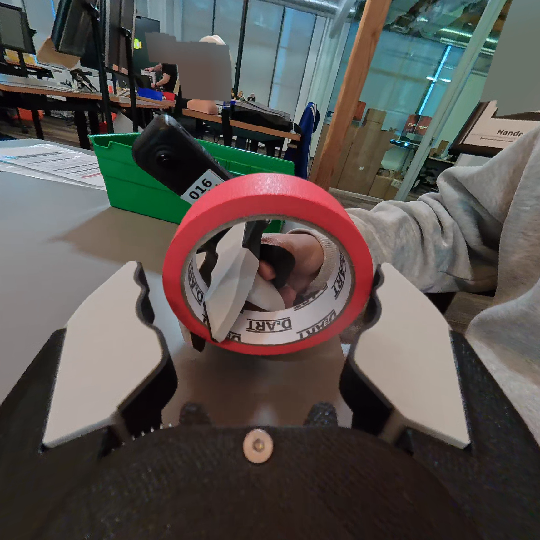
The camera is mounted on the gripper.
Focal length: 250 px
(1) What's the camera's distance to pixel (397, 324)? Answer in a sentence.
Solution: I'd say 85 millimetres.
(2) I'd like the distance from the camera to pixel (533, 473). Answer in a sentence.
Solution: It's roughly 50 millimetres from the lens.
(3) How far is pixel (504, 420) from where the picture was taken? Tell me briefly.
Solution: Around 58 millimetres.
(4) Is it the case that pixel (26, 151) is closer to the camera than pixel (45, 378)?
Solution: No
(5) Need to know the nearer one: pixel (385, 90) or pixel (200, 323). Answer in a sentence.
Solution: Pixel (200, 323) is closer.
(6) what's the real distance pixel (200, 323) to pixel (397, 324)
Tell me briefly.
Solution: Straight line: 91 millimetres.
